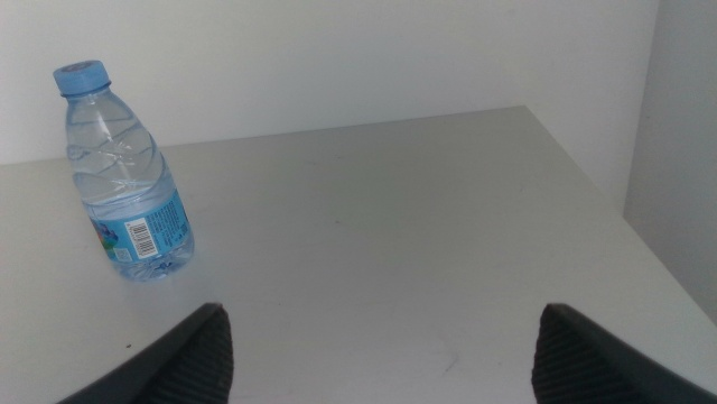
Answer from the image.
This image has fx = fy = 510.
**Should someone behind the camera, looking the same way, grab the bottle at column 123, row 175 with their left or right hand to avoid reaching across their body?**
left

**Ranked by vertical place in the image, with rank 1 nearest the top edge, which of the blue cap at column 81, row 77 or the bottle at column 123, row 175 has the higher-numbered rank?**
the bottle

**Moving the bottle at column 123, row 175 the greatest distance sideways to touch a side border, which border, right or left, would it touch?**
right

